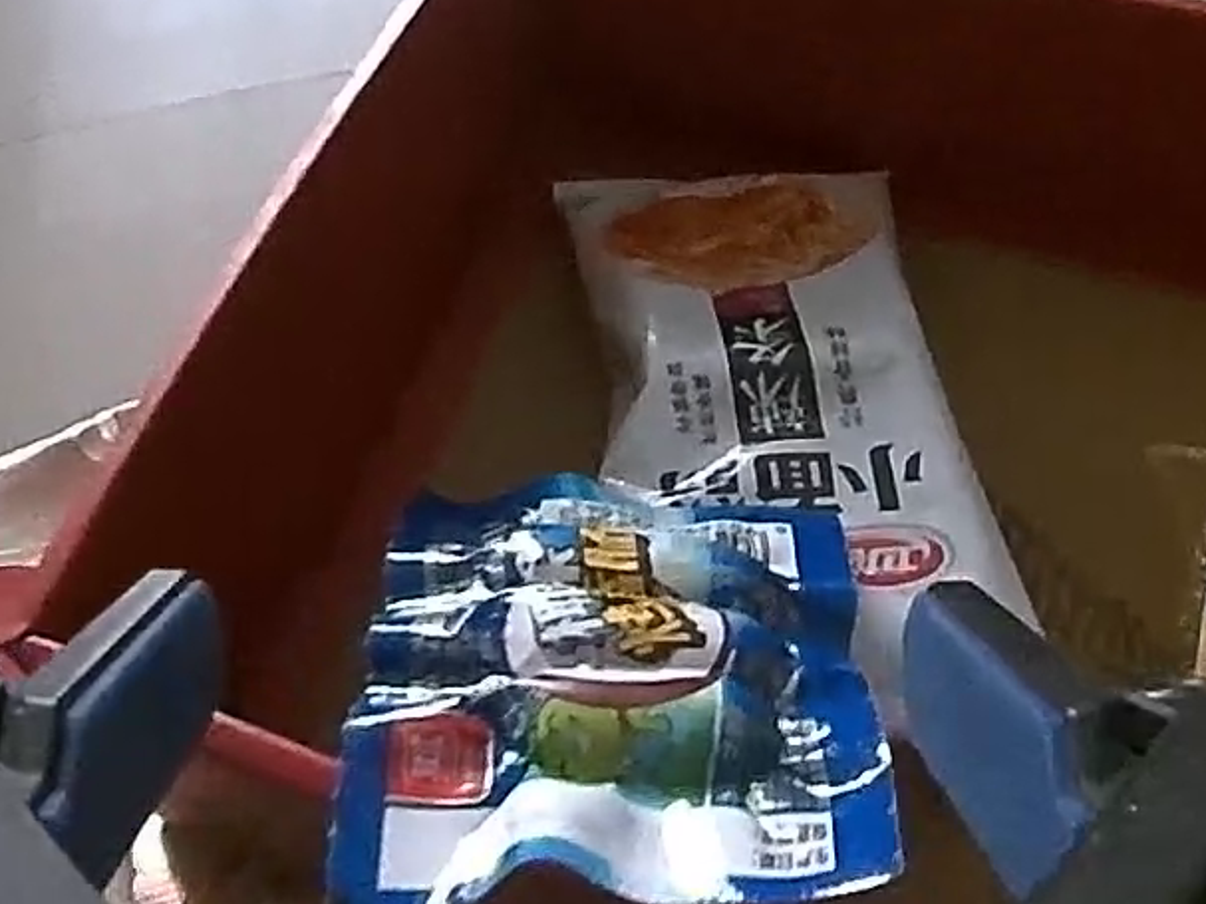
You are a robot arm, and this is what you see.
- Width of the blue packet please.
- 64 mm.
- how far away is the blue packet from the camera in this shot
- 174 mm.
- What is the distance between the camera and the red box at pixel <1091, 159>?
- 270 mm.
